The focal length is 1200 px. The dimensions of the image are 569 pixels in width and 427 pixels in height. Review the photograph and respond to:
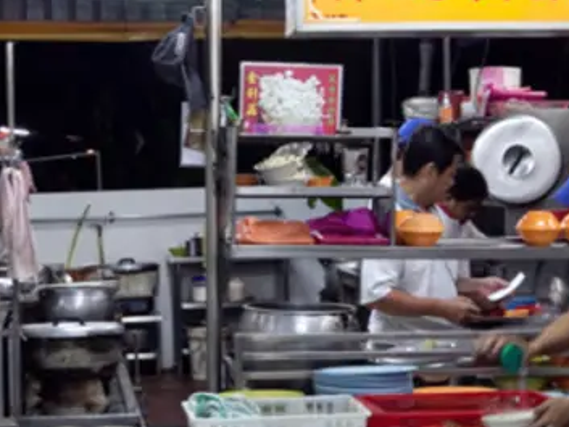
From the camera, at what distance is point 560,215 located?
4583 millimetres

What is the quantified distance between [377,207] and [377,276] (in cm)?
31

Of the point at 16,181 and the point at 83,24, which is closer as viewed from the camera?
the point at 16,181

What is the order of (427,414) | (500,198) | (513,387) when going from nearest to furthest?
(427,414) < (513,387) < (500,198)

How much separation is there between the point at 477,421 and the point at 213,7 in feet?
6.15

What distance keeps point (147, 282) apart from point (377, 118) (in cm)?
245

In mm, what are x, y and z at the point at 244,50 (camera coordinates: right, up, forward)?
(-385, 1550, 11499)

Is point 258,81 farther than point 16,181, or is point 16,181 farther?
point 16,181

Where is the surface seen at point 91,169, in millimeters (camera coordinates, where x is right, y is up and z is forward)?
(-1866, 421, 11552)

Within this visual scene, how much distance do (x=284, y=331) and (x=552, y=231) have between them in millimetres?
1024

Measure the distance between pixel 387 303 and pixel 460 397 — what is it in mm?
775

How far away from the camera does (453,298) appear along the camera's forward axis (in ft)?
14.8

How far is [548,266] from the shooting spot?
617 centimetres

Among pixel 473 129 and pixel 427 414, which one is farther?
pixel 473 129

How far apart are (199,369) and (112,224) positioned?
1.54 meters

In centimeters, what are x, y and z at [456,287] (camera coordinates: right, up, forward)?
(68, -29, 480)

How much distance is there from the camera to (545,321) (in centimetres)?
457

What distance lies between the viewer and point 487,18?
4.26 metres

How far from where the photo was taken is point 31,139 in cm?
1130

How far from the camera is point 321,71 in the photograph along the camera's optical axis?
4377mm

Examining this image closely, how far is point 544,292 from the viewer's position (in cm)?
609

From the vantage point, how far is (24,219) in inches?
310

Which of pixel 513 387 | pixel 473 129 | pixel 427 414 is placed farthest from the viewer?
pixel 473 129
